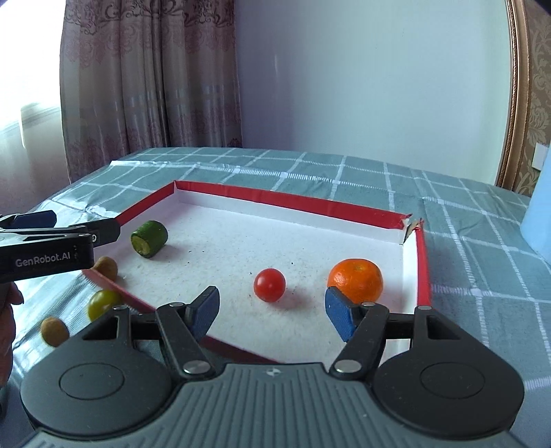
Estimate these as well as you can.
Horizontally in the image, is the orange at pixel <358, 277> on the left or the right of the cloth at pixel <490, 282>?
left

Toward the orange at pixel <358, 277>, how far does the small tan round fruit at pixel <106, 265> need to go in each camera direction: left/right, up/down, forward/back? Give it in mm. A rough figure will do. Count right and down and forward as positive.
[223, 1, -28]

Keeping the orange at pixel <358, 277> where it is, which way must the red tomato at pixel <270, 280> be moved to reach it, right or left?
right

